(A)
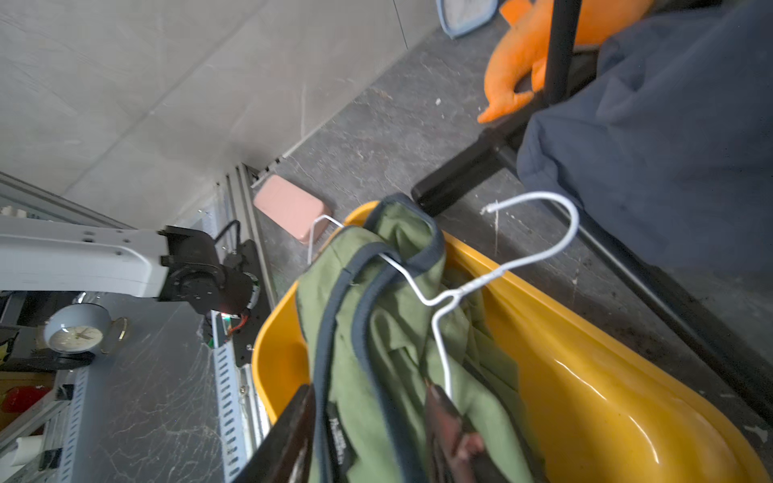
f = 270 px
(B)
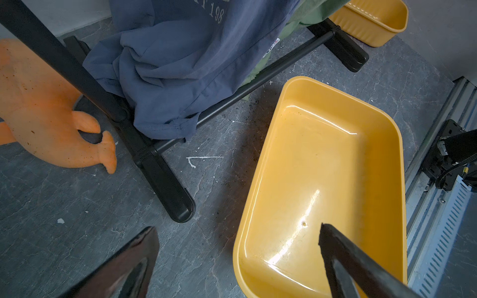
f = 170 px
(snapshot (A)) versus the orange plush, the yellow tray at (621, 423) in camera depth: closer
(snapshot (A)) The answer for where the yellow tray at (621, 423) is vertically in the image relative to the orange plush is down.
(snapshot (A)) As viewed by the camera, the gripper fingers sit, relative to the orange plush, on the left.
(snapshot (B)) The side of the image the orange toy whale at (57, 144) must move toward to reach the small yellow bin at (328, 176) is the right.
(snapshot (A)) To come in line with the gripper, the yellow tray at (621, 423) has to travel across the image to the left.
